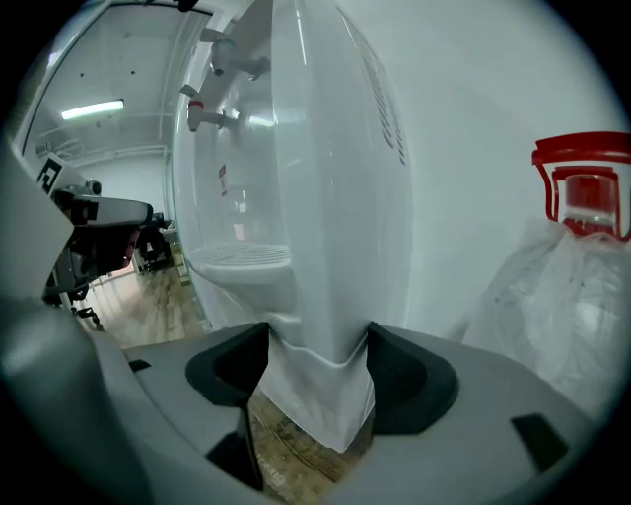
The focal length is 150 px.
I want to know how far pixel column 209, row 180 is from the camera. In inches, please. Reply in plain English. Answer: Looking through the camera, pixel column 209, row 180 is about 6.2 inches away.
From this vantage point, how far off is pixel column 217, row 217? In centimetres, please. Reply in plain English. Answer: In camera coordinates, pixel column 217, row 217 has a depth of 16.4 centimetres.
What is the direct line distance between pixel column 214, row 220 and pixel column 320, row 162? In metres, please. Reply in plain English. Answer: The Euclidean distance from pixel column 214, row 220 to pixel column 320, row 162 measures 0.174 metres.
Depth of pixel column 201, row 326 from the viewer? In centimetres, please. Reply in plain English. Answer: The range from the camera to pixel column 201, row 326 is 66.1 centimetres.
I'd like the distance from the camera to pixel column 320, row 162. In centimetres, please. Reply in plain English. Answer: Pixel column 320, row 162 appears at a camera distance of 5.2 centimetres.
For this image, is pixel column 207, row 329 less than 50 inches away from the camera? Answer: yes
